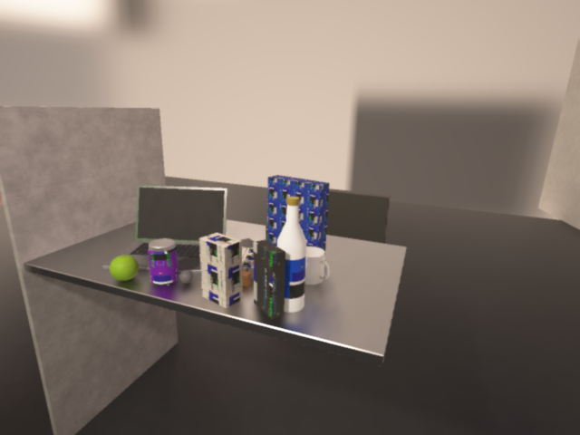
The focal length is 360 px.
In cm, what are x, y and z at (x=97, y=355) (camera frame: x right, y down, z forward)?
(-82.3, 59.1, 152.0)

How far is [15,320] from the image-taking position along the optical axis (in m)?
2.214

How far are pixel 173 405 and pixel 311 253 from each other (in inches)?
41.75

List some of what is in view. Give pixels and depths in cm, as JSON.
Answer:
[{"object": "box", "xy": [221, 269], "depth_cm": 92.2}, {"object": "jar", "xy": [163, 262], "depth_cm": 103.0}, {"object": "bottle", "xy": [294, 257], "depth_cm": 89.2}, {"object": "mug", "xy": [315, 265], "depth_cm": 107.1}]

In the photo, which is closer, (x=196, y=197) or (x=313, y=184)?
(x=313, y=184)

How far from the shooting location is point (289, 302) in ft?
3.046

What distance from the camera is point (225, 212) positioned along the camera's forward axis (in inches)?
53.26

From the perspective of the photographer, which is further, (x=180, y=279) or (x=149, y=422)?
(x=149, y=422)

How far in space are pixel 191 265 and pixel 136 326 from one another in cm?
78.1

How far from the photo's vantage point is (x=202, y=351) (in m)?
1.981

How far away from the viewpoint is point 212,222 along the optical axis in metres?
1.355

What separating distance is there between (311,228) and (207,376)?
42.98 inches

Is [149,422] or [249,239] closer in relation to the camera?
[249,239]

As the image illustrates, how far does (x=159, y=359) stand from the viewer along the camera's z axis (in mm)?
1908

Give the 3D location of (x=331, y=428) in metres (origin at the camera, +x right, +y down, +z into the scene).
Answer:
(0.177, 0.902, 1.524)

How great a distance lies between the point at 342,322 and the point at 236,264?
31.0cm

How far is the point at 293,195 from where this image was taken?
1199 millimetres

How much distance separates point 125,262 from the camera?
1054mm
